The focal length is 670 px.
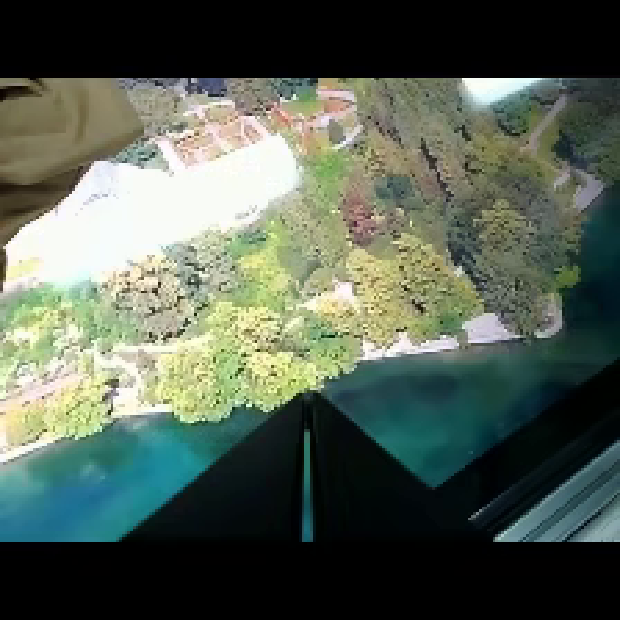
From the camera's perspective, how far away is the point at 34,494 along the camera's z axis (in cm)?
46.7

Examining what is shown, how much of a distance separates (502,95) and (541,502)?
39.0 centimetres

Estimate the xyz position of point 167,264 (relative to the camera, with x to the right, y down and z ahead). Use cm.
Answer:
(-9.7, -4.5, 53.2)

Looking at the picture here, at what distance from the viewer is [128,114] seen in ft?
1.745

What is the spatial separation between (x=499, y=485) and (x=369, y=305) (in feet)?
0.615

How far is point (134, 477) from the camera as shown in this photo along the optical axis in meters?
0.486

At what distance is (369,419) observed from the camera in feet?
1.781

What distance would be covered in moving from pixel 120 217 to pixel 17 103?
109 mm

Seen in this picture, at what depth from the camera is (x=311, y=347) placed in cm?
54.5

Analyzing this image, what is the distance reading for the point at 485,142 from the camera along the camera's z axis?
640mm

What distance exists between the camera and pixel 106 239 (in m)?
0.524

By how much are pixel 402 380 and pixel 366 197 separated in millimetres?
165

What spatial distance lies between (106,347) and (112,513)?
0.400 feet

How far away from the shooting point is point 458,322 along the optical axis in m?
0.584

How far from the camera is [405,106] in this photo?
624mm

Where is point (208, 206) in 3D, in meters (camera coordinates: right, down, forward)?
(-0.067, -0.095, 0.553)

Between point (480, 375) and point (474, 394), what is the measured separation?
0.018m

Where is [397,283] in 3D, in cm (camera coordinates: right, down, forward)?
(9.4, -3.2, 57.8)
